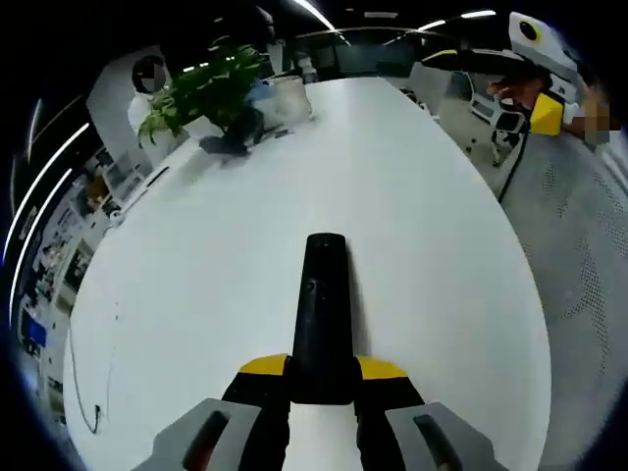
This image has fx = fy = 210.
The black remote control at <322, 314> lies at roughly 5.5 inches from the camera.
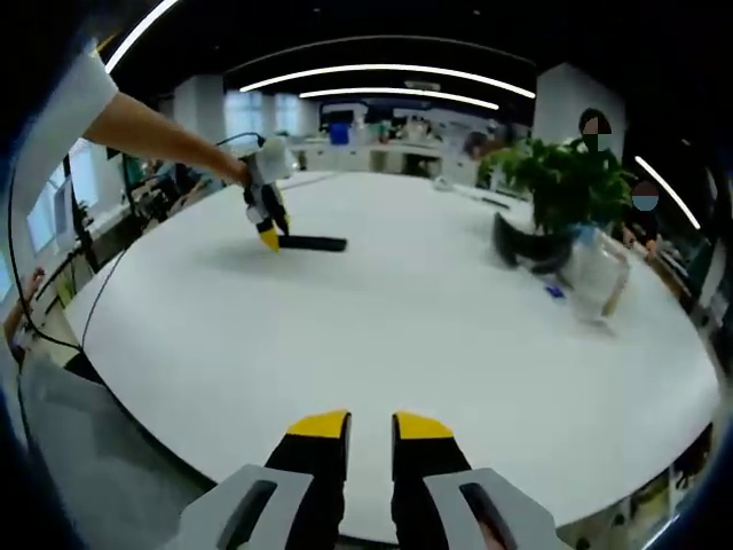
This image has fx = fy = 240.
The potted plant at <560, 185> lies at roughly 12.8 inches from the camera.
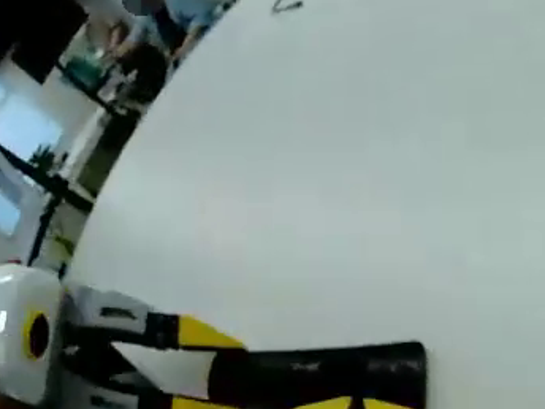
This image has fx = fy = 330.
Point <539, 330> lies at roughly 4.4 inches from the camera.
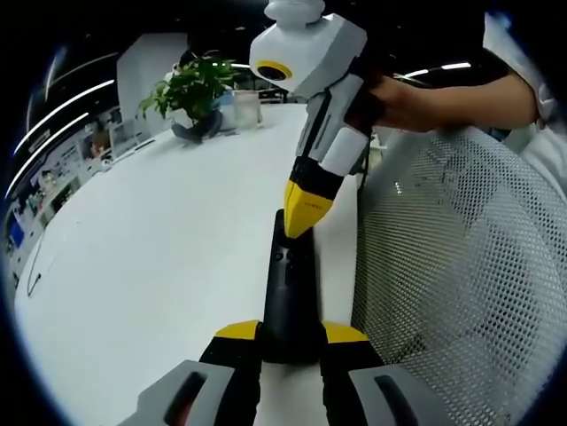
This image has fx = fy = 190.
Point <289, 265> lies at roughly 5.9 inches from the camera.
